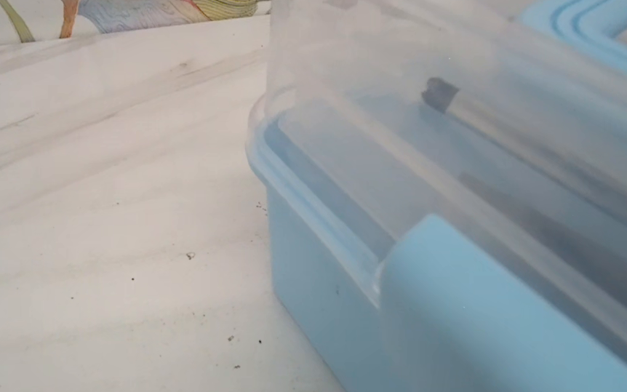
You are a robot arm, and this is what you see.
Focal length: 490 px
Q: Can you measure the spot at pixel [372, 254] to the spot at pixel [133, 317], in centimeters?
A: About 12.2 centimeters apart.
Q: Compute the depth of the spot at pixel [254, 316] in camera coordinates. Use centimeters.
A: That's 20.8 centimeters.
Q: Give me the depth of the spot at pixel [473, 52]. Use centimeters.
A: Somewhere near 11.7 centimeters.
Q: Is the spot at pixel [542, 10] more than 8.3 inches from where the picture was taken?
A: no
